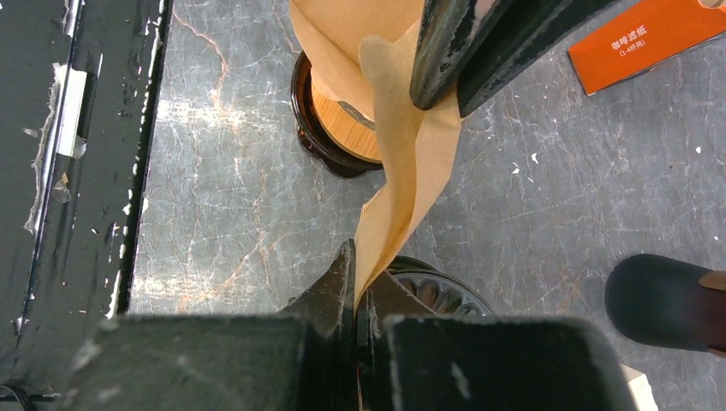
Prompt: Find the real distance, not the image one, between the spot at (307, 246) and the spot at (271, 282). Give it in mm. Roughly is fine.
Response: 43mm

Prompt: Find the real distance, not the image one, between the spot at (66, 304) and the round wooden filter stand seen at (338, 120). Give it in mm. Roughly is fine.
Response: 256mm

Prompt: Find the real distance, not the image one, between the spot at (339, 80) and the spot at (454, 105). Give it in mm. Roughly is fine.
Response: 73mm

